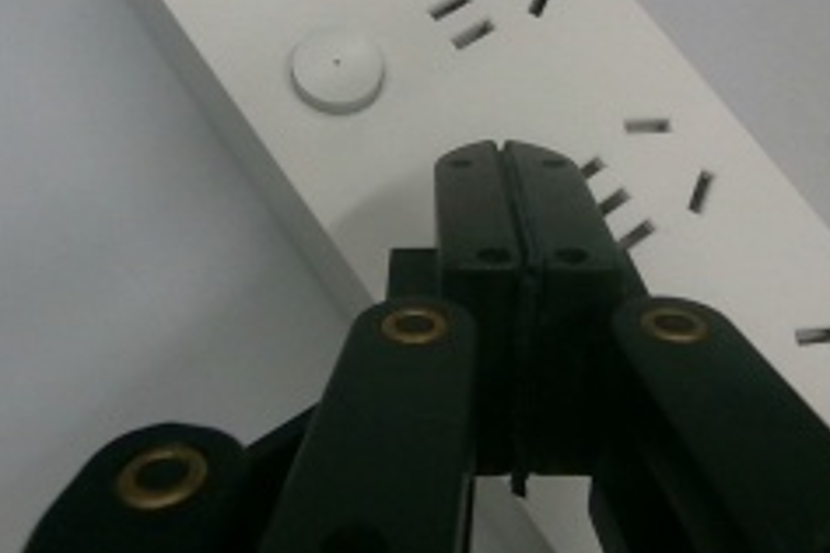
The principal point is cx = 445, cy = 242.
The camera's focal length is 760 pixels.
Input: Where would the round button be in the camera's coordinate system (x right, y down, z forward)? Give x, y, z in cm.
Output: (-1.7, -2.8, 12.1)
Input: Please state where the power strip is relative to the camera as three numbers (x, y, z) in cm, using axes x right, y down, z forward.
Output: (-0.1, -3.8, 12.9)
